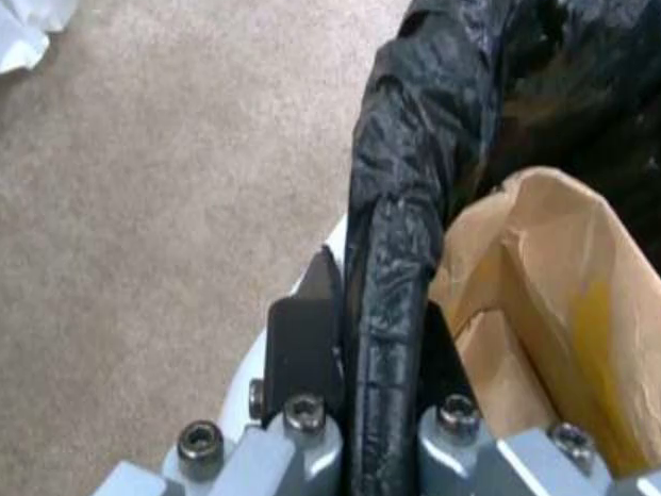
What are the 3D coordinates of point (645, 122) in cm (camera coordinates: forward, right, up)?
(17.7, 10.1, 3.0)

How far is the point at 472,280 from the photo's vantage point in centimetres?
17.2

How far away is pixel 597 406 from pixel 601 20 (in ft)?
0.272

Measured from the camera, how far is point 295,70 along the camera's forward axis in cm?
79.3

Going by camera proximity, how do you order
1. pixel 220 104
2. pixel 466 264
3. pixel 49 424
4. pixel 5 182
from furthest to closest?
pixel 220 104 → pixel 5 182 → pixel 49 424 → pixel 466 264

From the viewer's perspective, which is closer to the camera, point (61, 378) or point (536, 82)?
point (536, 82)

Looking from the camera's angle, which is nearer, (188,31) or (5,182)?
(5,182)

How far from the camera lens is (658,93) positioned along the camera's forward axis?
6.75 inches

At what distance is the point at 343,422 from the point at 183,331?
18.07 inches

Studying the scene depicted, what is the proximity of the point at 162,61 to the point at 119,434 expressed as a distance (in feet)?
1.357

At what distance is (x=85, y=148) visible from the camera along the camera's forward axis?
60.4 centimetres

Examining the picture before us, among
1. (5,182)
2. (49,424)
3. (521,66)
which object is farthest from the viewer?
(5,182)

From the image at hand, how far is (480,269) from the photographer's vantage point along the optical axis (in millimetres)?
171

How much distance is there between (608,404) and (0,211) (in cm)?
57.1

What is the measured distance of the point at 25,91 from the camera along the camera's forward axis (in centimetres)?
61.9

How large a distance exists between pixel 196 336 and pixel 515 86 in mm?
439

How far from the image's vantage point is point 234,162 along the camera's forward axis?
2.176 ft

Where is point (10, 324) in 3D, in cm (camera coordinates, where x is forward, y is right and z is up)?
(47.5, -30.3, -5.4)

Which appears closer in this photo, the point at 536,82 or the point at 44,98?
the point at 536,82

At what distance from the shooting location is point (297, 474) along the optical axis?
3.22 inches

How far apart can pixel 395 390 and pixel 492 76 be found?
0.063m

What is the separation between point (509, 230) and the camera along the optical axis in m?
0.168

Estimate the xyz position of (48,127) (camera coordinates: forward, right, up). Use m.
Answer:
(0.604, -0.332, 0.107)
